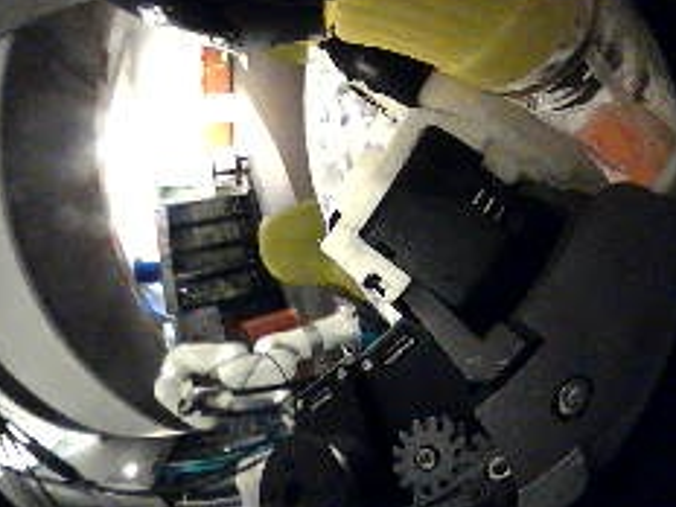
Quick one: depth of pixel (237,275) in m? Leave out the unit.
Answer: 3.74
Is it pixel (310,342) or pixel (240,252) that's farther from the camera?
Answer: pixel (240,252)
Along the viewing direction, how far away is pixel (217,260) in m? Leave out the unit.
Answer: 3.61
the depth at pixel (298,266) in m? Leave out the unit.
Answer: 1.19
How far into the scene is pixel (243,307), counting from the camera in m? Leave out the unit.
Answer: 3.67
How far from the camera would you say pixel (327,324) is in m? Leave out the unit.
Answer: 0.72
